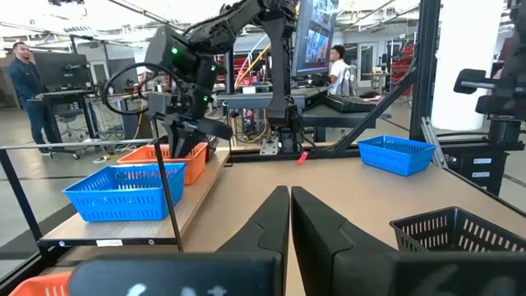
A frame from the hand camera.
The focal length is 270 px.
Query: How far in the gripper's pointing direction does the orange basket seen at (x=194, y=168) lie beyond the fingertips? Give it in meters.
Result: 0.391 m
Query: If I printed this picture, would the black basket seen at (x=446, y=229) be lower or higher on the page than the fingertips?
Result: lower
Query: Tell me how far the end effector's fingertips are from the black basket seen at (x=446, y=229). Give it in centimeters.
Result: 36.3 cm
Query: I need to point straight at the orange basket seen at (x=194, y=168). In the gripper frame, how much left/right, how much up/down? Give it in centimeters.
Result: left: 15.3 cm, down: 16.0 cm
